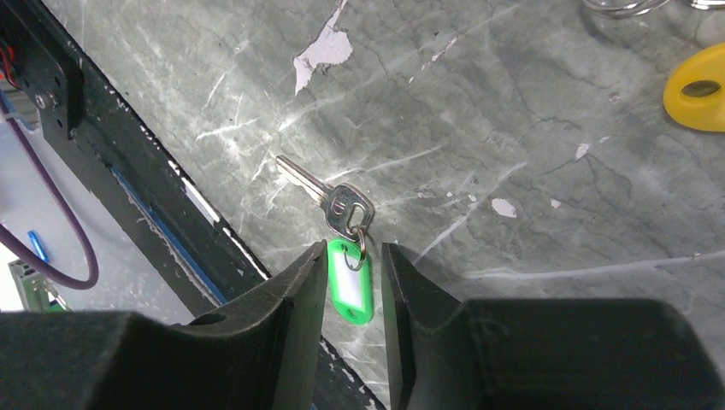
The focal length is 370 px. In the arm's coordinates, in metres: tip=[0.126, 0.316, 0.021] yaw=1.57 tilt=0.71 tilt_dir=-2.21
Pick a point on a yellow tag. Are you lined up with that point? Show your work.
Yellow tag: pixel (696, 84)
Where the gripper would land if it went straight down: (367, 239)
Error right in the image: about 0.087 m
Error up in the image: about 0.072 m
Image right, in the arm's axes = (cos(yaw), sin(yaw)) = (cos(1.57), sin(1.57)) = (0.001, 1.000)
Image up, in the arm's axes = (-sin(yaw), cos(yaw)) = (-1.000, 0.001)
Move = error right * image right + error up * image up = 0.087 * (0.001, 1.000) + 0.072 * (-1.000, 0.001) = (-0.072, 0.087) m
Target = tip + move = (0.126, 0.316) + (-0.072, 0.087) = (0.054, 0.403) m
Distance to move = sqrt((-0.072)^2 + 0.087^2) = 0.113 m
Lined up (within 0.02 m)? 0.113 >= 0.02, so no
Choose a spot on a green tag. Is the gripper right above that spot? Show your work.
Green tag: pixel (348, 281)
Where the gripper would land if it went straight down: (367, 239)
Error right in the image: about -0.011 m
Error up in the image: about -0.026 m
Image right, in the arm's axes = (cos(yaw), sin(yaw)) = (cos(1.57), sin(1.57)) = (0.001, 1.000)
Image up, in the arm's axes = (-sin(yaw), cos(yaw)) = (-1.000, 0.001)
Move = error right * image right + error up * image up = -0.011 * (0.001, 1.000) + (-0.026) * (-1.000, 0.001) = (0.026, -0.011) m
Target = tip + move = (0.126, 0.316) + (0.026, -0.011) = (0.152, 0.305) m
Distance to move = sqrt(0.026^2 + (-0.011)^2) = 0.028 m
Lined up (within 0.02 m)? 0.028 >= 0.02, so no
